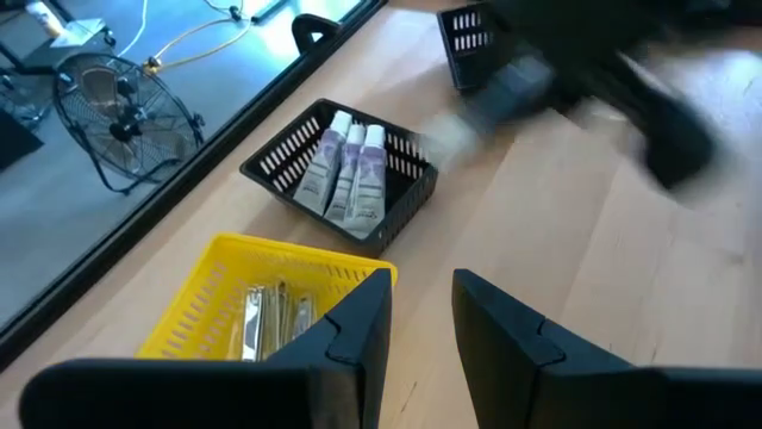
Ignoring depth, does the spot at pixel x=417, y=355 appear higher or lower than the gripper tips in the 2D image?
In the 2D image, the spot at pixel x=417, y=355 appears lower than the gripper tips.
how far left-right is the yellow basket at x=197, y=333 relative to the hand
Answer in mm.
147mm to the left, approximately.
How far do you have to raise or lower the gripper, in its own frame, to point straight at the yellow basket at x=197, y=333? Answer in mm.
Move 118mm down.
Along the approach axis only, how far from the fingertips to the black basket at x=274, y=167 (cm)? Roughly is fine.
26cm more.
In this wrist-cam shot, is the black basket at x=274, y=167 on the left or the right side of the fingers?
Should be left.
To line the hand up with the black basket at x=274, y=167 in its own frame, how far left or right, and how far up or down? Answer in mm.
Shift 116mm to the left and 24mm down.
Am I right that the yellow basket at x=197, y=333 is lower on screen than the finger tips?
Yes.
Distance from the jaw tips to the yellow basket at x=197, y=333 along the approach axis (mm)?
Something like 136mm.
